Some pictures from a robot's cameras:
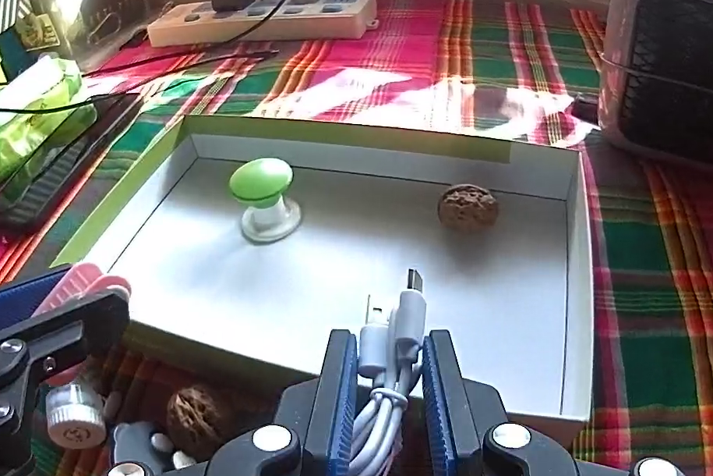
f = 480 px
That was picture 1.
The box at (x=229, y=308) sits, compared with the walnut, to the left in the photo.
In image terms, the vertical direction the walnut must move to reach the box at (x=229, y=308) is down.
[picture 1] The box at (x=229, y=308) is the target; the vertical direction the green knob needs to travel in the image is down.
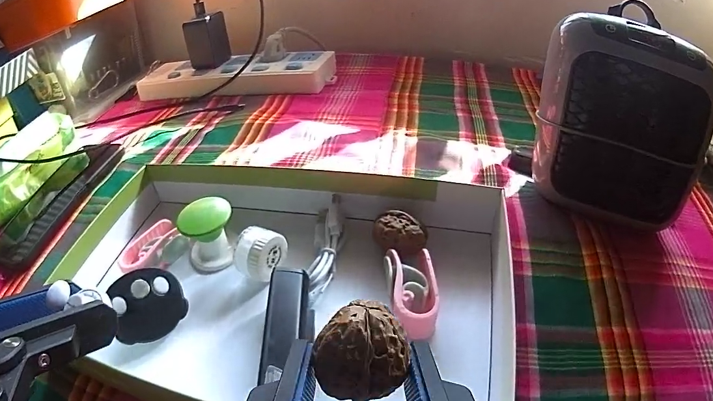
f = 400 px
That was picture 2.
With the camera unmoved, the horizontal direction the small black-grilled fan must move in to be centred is left.
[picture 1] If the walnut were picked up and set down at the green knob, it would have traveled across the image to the left.
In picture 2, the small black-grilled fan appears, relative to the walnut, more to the right.
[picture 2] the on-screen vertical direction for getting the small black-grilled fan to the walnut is down
